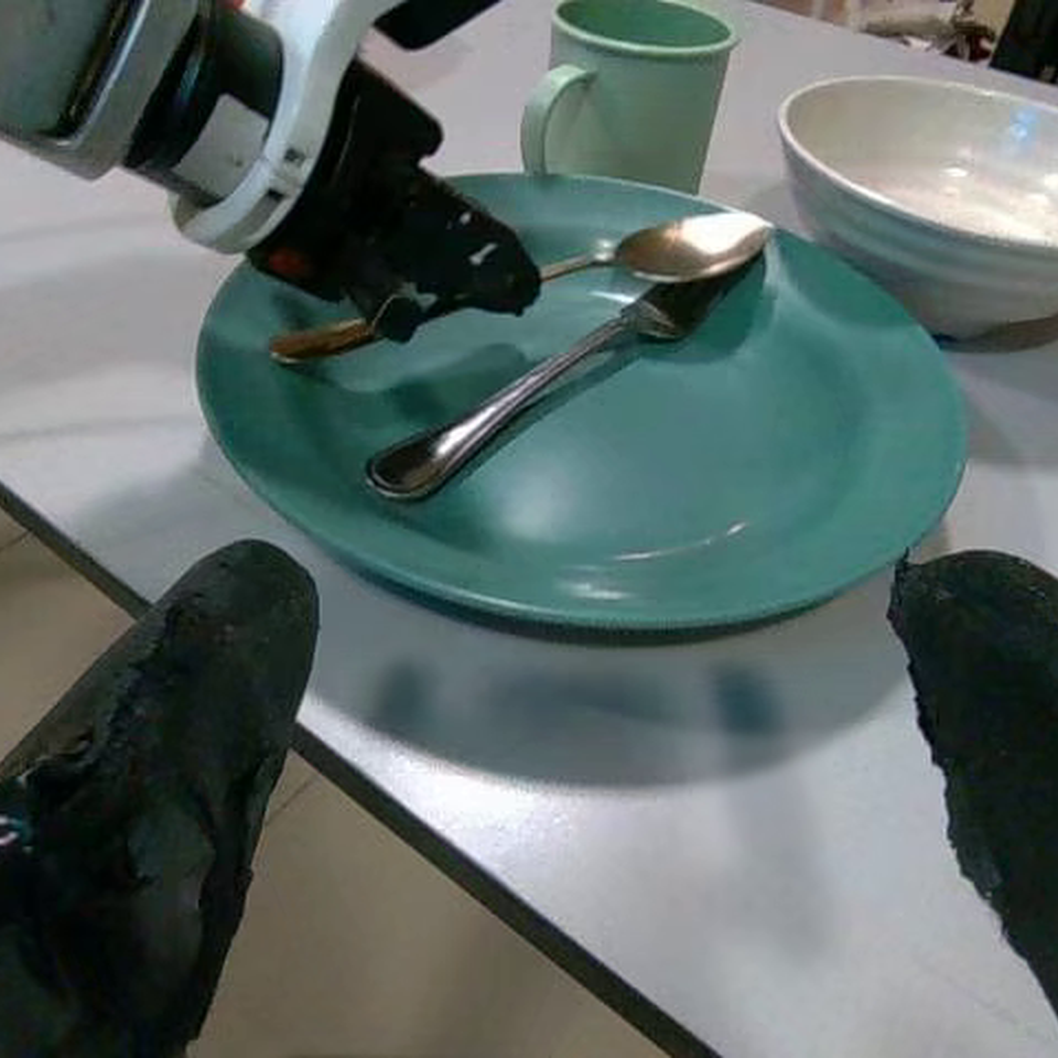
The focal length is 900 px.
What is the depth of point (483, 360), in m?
0.303
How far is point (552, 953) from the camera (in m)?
0.183
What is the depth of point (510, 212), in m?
0.338
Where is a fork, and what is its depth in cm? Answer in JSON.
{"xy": [519, 402], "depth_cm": 27.5}
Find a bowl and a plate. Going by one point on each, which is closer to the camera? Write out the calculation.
Bowl: at (992, 197), depth ~ 38.3 cm
Plate: at (728, 488), depth ~ 26.7 cm
Compare the depths: 26.7 < 38.3
Closer to the camera: plate
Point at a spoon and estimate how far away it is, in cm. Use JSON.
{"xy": [662, 247], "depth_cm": 32.8}
